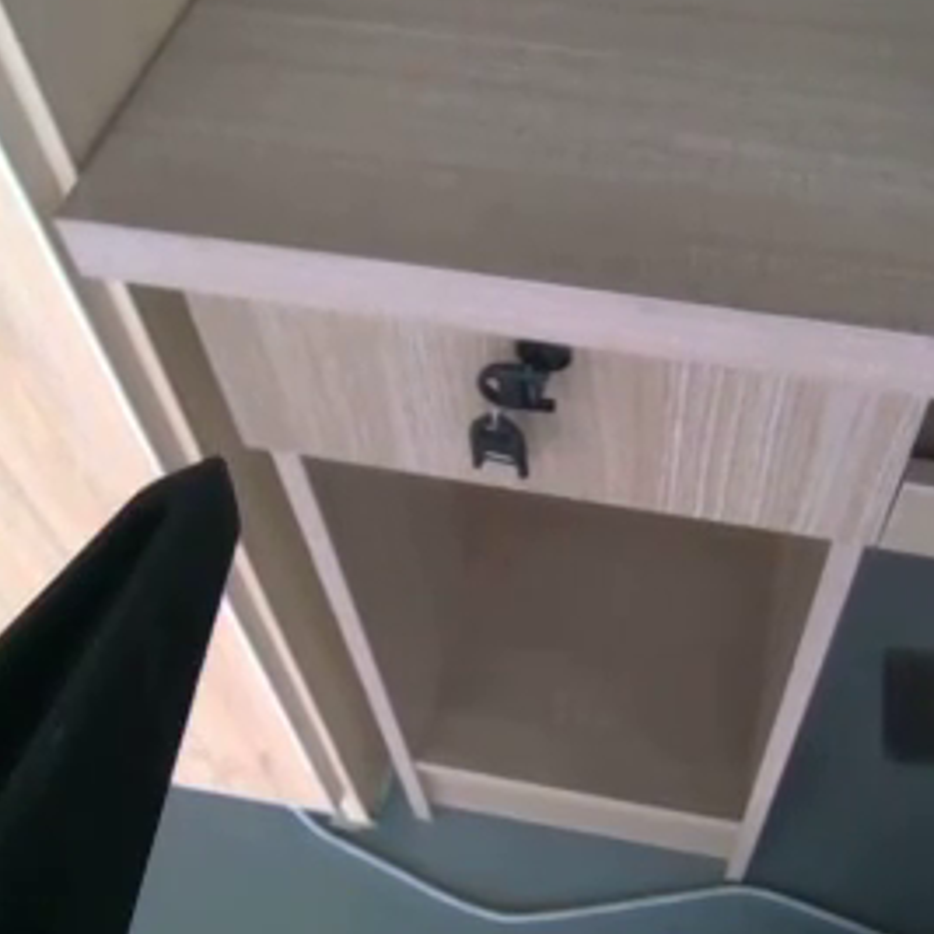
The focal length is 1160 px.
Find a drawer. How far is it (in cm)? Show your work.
Location: (697, 442)
Opposite edges: (215, 365), (896, 471)
Size in the image = √((896 - 215)² + (471 - 365)²) = 689 px
Physical size ≈ 29.2 cm
Distance = focal length · physical size / size in the image = 1160 · 29.2 / 689 = 49.2 cm
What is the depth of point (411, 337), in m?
0.46
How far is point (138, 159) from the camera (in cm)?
43.7
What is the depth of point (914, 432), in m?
0.45
